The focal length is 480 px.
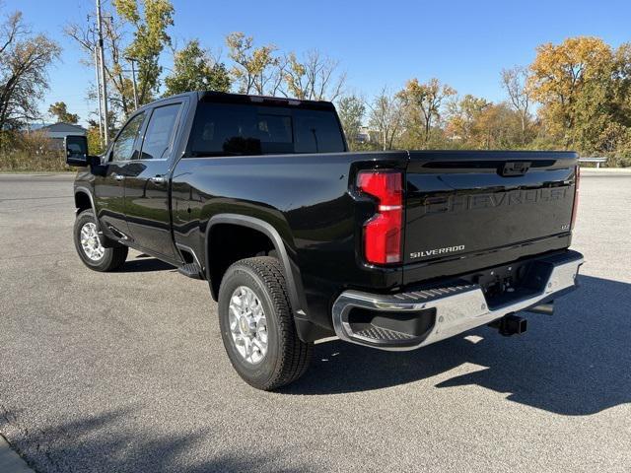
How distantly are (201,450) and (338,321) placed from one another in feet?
3.26

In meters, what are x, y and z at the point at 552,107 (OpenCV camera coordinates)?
(22.08, -11.98, 45.00)

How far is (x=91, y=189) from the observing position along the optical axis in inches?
226

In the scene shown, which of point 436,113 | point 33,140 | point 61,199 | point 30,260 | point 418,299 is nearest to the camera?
point 418,299

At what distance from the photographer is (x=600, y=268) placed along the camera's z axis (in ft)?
20.8

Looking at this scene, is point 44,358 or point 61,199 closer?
point 44,358

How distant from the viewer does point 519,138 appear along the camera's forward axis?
197 ft

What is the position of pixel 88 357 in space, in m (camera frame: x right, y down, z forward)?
(-1.73, 0.92, 3.69)

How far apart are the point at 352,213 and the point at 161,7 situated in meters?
35.0

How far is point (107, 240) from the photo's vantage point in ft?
18.8

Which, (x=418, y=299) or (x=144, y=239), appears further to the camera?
(x=144, y=239)

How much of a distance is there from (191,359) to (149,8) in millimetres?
34369

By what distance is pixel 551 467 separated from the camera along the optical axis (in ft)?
7.96

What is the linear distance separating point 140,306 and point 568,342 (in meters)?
3.95

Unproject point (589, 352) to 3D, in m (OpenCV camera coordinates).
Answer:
(2.14, 0.91, 3.78)

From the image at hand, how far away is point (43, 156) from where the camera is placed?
34.1m

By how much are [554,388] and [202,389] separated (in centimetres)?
235

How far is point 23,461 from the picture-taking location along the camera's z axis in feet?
8.04

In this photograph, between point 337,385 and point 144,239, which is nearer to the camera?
point 337,385

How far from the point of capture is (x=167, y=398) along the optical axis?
121 inches

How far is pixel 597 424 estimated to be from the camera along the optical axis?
2816 millimetres

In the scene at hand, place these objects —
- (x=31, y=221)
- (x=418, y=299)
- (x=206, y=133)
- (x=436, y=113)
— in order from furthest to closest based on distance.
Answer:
1. (x=436, y=113)
2. (x=31, y=221)
3. (x=206, y=133)
4. (x=418, y=299)

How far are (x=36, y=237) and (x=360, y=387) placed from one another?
24.7 feet
